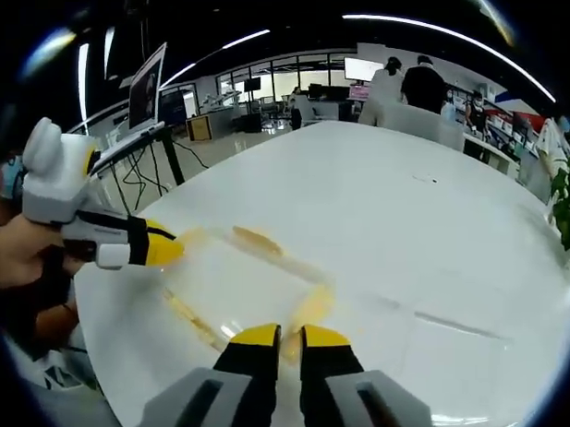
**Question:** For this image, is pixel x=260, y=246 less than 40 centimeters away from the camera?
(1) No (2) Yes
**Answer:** (2) Yes

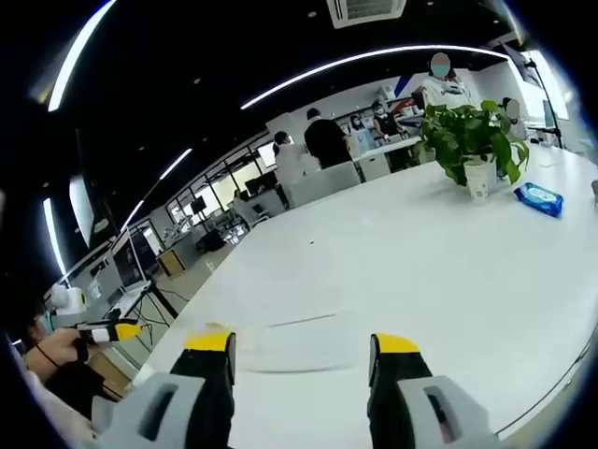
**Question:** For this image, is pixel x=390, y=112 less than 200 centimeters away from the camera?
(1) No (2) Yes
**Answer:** (1) No

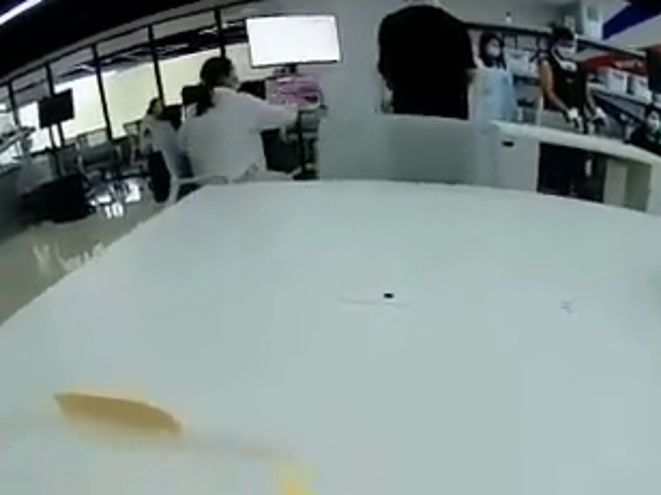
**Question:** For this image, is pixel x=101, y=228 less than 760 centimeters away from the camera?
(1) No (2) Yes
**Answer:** (2) Yes

